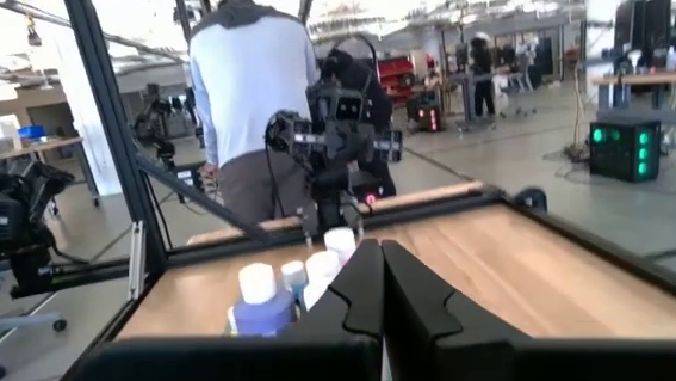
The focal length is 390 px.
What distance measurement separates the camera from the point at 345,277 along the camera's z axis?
0.080 meters

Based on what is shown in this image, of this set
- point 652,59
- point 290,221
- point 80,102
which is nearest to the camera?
point 290,221

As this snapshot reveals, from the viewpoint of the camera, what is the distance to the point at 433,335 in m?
0.061

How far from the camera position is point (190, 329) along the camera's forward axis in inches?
21.78

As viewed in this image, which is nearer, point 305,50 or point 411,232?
point 411,232

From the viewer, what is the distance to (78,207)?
5.115m

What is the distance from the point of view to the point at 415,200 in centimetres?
89.3

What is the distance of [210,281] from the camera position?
695 mm

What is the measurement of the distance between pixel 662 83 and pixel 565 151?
1.177 m

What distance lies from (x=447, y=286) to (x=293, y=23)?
5.563 ft

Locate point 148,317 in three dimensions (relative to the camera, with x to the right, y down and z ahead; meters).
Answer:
(-0.297, 0.198, 0.610)

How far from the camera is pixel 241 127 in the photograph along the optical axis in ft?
4.868

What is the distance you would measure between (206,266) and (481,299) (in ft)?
1.698

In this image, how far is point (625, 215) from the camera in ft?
8.300

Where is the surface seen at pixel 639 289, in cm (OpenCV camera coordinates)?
(36.9, 12.1, 46.1)

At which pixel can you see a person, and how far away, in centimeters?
[253,98], 148.2 centimeters

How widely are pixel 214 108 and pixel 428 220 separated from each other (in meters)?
1.074

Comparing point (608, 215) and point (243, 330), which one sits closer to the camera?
point (243, 330)
